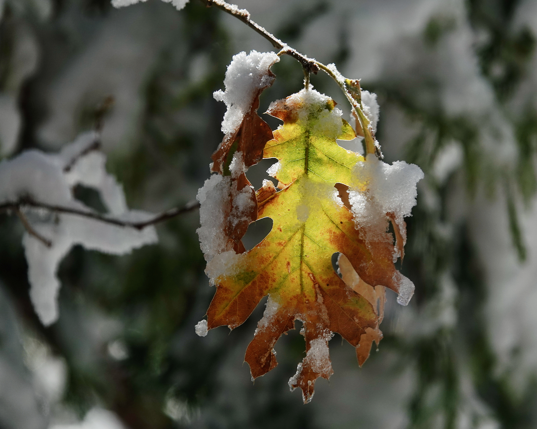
**Question:** Find the distance between point column 283, row 312 and the camera.
**Answer:** That's 233 millimetres.

**Question:** Find the distance between the snow patch at column 243, row 86 and the camera.
**Answer:** That's 229 millimetres.

**Question:** Find the distance between point column 227, row 272 and the camera.
**Answer:** That's 224 millimetres.

**Question:** Find the distance between point column 279, row 305 and the camera.
**Answer:** That's 233 millimetres.

**Question:** Find the distance between point column 321, row 319 and the camera.
**Answer:** That's 230 millimetres.

